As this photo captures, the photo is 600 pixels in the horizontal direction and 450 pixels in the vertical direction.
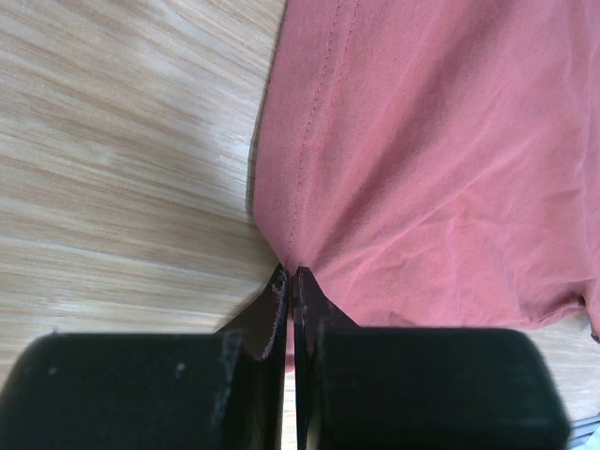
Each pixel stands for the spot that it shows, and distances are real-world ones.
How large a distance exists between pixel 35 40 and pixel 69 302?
76 millimetres

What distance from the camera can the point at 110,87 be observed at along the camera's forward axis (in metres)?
0.096

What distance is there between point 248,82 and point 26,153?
6.3 centimetres

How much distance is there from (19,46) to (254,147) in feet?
0.212

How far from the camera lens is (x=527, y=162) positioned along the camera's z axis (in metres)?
0.200

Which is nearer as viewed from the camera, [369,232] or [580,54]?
[369,232]

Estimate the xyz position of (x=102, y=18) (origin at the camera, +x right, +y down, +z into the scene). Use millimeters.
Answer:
(-48, -51, 89)

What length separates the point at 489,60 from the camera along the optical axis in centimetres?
14.9

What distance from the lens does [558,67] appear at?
0.577 ft

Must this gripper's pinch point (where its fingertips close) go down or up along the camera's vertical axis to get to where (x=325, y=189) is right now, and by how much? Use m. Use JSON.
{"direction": "up", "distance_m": 0.032}

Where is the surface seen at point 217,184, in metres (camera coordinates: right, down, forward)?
(-0.028, -0.014, 0.122)

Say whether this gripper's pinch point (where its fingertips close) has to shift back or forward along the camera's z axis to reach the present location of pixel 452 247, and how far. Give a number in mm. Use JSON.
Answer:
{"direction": "forward", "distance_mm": 49}

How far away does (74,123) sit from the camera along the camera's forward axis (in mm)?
96

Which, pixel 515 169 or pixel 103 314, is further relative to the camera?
pixel 515 169

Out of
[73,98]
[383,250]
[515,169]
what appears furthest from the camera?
[515,169]

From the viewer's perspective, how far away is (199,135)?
112 mm

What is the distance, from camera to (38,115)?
9.2 cm

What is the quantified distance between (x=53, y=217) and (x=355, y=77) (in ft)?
0.342

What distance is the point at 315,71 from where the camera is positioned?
11.9 centimetres

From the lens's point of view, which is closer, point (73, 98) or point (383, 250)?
point (73, 98)

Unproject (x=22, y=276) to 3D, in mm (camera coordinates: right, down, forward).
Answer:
(-82, 14, 106)

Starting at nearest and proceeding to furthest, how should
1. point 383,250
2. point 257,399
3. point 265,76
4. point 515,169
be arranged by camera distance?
1. point 257,399
2. point 265,76
3. point 383,250
4. point 515,169

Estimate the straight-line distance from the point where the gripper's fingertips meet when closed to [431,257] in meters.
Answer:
0.084

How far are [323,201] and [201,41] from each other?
0.069 meters

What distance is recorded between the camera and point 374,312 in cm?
18.8

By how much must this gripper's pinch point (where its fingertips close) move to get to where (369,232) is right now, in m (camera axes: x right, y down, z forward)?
(0.033, -0.016, 0.008)

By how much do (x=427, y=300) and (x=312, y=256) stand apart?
3.58 inches
